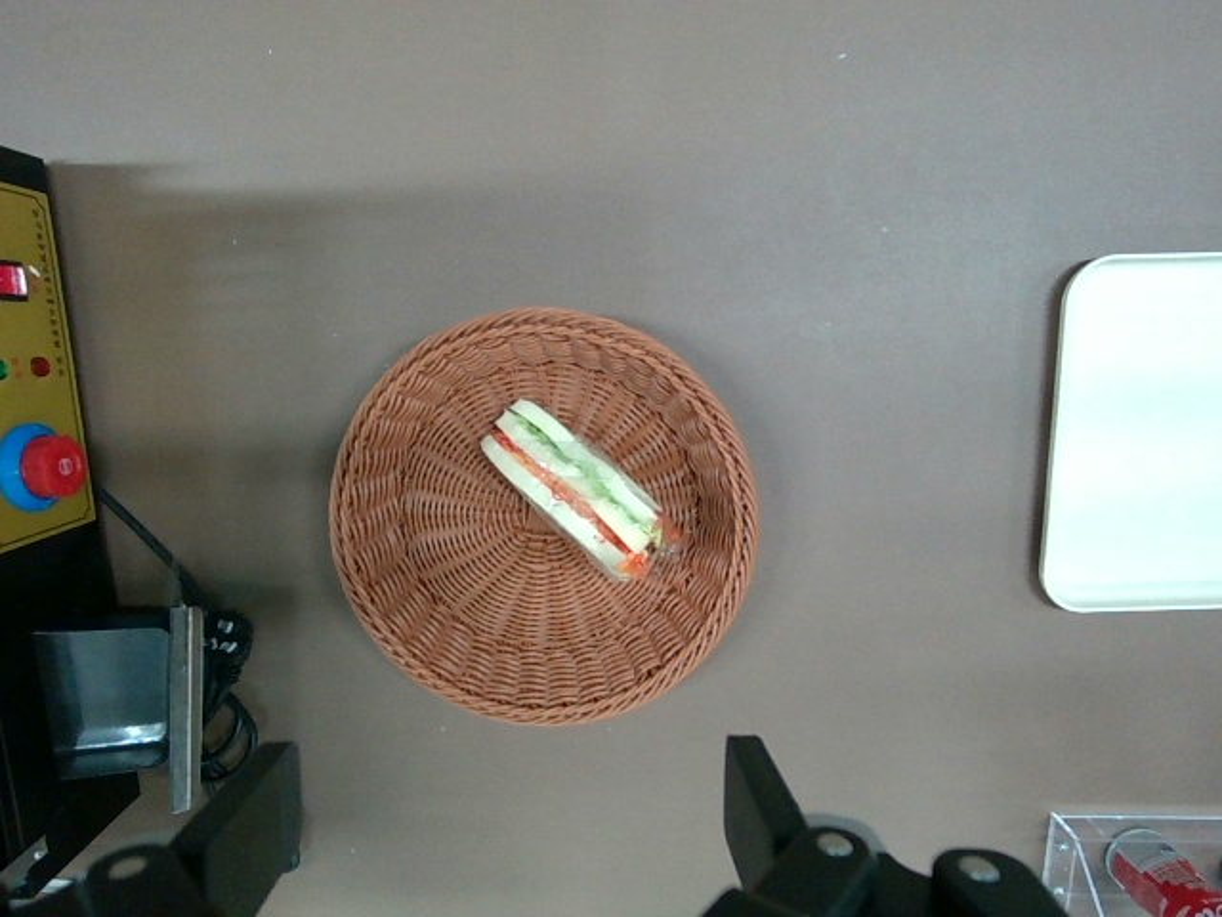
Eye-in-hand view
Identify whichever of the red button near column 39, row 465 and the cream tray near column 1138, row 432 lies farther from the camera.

The cream tray is deeper.

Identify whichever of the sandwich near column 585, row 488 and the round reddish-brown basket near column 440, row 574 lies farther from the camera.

The round reddish-brown basket is deeper.

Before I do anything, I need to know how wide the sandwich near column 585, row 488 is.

About 47 mm, judging by the image.

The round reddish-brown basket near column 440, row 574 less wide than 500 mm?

yes

